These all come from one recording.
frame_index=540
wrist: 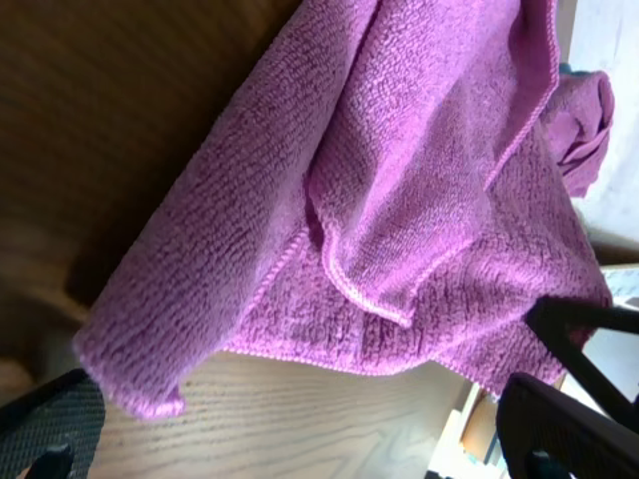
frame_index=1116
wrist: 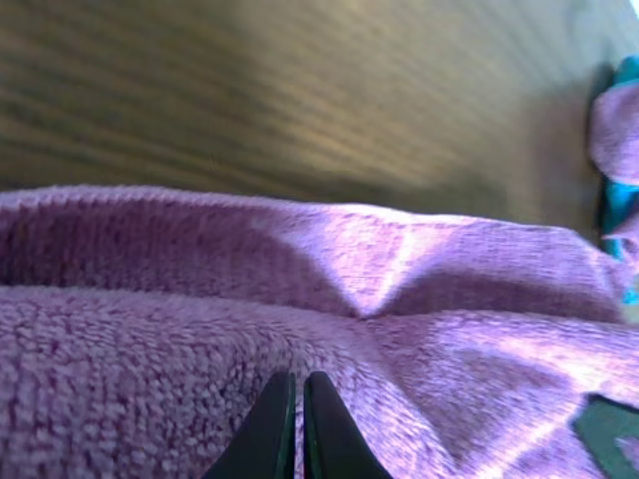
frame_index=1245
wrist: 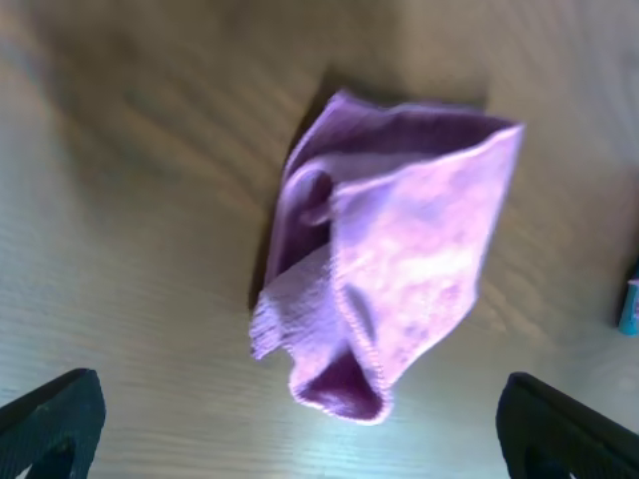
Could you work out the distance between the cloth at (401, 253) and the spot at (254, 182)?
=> around 7.7 cm
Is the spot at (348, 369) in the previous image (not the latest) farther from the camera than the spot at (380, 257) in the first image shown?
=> nope
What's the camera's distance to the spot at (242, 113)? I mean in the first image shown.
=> around 10.2 cm
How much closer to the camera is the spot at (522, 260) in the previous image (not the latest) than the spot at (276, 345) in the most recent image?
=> 2.9 cm
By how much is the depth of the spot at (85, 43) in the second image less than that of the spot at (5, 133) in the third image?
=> 4.6 cm
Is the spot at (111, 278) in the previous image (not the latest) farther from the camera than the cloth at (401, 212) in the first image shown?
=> nope
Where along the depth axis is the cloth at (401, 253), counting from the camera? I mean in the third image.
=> around 20.6 cm
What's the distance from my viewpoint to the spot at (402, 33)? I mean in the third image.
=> around 23.0 cm
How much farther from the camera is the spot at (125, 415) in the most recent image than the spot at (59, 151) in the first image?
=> 12.9 cm
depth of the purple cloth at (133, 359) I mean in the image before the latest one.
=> around 8.7 cm
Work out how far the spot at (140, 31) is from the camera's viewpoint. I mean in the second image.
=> around 10.8 cm
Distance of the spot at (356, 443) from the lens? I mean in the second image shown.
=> around 6.3 cm
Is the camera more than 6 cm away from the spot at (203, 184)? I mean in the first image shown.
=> yep
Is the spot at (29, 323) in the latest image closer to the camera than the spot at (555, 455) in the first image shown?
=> nope
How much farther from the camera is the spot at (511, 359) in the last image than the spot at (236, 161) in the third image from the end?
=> 33.1 cm
